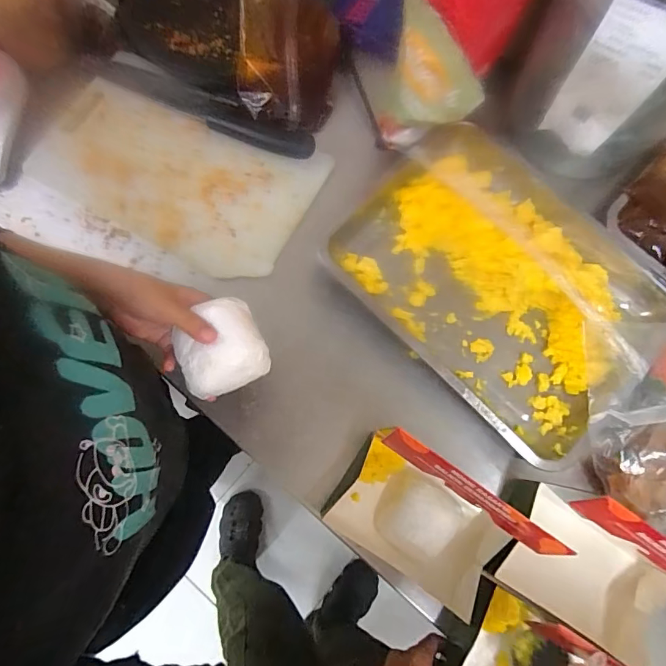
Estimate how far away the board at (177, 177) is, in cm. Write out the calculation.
Edge pixels: (63, 106), (294, 231)
Real span across the line of sight ≈ 35.1 cm
Apparent span = sqrt((294 - 63)^2 + (231 - 106)^2) = 263 px
Focal length ≈ 440 px
Distance from the camera = focal length * real span / apparent span = 440 * 35.1 / 263 = 58.7 cm
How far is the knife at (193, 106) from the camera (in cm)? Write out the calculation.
Edge pixels: (93, 63), (314, 152)
Real span across the line of sight ≈ 32.6 cm
Apparent span = sqrt((314 - 93)^2 + (152 - 63)^2) = 238 px
Distance from the camera = focal length * real span / apparent span = 440 * 32.6 / 238 = 60.3 cm
